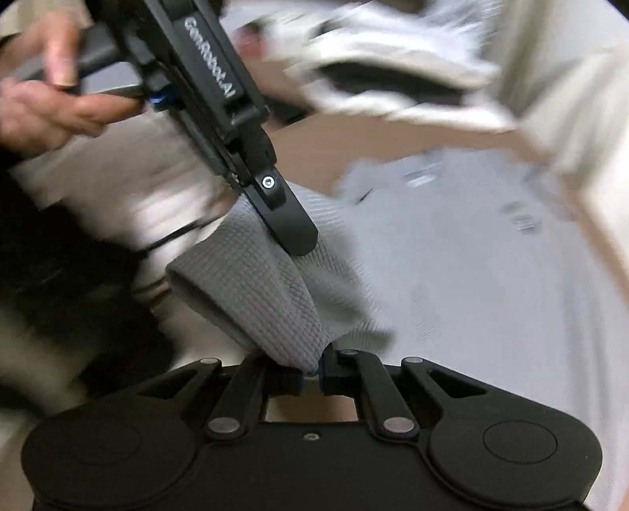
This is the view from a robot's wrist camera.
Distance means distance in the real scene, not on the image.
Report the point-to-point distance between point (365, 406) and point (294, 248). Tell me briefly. Straight-line distance, point (365, 406) to point (294, 248): 0.091 metres.
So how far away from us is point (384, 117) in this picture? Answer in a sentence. The photo places point (384, 117) at a depth of 0.549 metres.
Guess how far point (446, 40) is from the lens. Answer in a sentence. The camera is separated from point (446, 40) by 0.494 metres.
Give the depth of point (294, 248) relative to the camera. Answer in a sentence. From the viewpoint of this photo, point (294, 248) is 0.144 metres away.
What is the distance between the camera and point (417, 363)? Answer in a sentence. Point (417, 363) is at a depth of 0.088 metres.
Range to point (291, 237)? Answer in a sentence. Seen from the camera, point (291, 237) lies at a depth of 0.143 metres.
